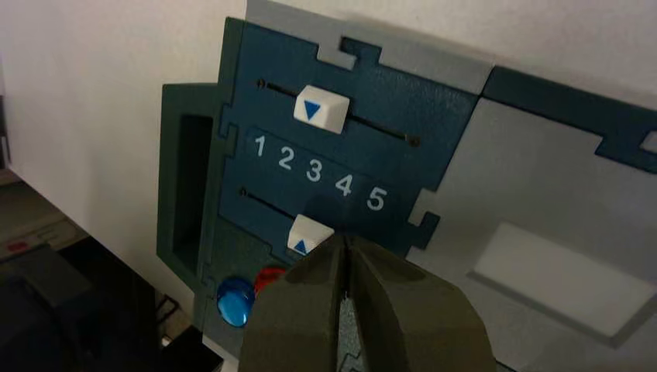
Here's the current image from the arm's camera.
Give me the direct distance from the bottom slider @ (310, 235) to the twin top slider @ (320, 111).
About 0.055 m apart.
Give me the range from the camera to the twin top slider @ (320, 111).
I'd estimate 0.120 m.
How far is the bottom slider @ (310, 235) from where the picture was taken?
Maybe 0.145 m.
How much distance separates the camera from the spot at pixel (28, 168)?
0.466 m or so.
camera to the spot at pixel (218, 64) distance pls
0.259 m, roughly.
